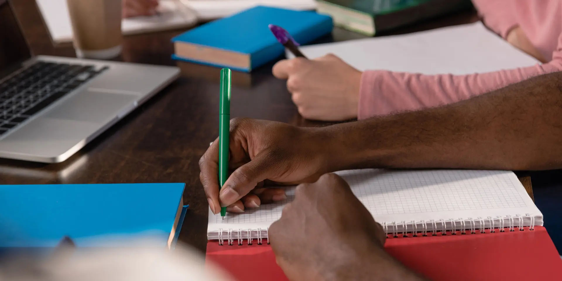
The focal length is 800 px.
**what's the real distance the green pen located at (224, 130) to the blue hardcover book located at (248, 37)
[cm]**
35.7 cm

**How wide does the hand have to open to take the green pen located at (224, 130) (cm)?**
0.9 cm

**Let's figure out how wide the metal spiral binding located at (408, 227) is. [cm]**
1.1 cm

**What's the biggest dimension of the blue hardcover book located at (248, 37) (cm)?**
21.7 cm

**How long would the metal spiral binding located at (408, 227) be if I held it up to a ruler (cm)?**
26.8 cm

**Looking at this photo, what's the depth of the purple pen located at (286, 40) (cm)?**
99.3 cm

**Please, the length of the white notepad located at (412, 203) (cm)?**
28.2 cm

